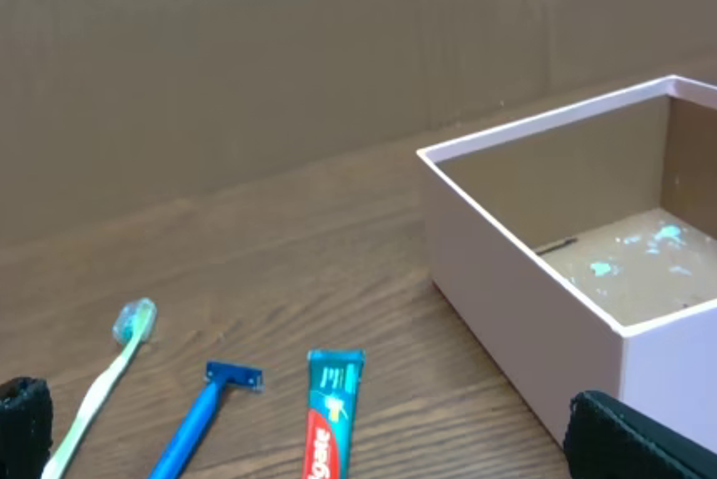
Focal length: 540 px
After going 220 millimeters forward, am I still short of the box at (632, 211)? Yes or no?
Yes.
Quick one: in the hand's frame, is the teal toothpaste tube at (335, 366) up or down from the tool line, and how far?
Down 155 millimeters.
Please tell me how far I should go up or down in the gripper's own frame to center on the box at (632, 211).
Down 100 millimeters.
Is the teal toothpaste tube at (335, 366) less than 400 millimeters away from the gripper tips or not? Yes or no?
Yes.
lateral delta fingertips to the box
Right 244 millimeters.
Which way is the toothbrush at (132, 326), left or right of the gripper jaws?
Left.
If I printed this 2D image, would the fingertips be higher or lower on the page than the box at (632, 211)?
Lower.
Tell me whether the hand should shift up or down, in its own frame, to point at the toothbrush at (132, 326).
Down.
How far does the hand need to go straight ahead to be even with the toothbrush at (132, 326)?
261 millimeters.
